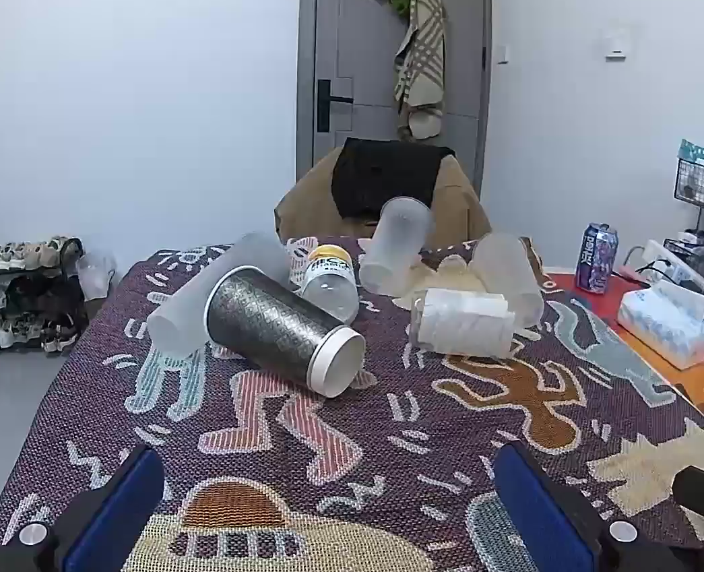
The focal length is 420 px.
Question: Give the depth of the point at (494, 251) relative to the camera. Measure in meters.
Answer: 0.57 m

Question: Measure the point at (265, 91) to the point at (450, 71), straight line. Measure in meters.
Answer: 0.84 m

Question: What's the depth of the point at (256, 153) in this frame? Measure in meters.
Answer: 1.71 m

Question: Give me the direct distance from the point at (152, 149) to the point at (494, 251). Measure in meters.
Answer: 1.57 m

